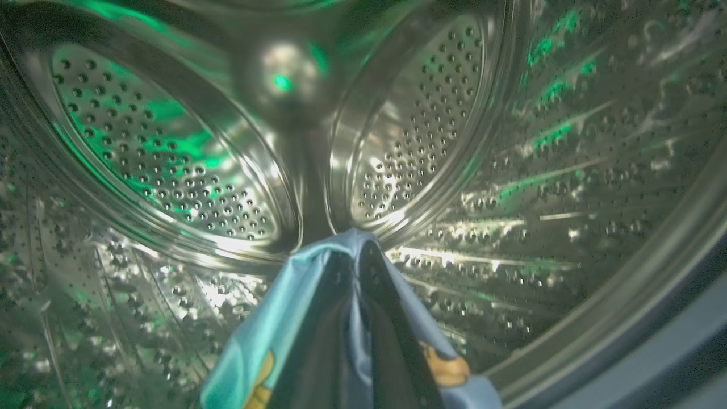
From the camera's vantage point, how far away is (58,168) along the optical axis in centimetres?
22.5

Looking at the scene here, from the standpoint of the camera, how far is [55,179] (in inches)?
8.74

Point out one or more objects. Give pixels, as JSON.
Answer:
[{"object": "perforated steel drum", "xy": [432, 130]}]
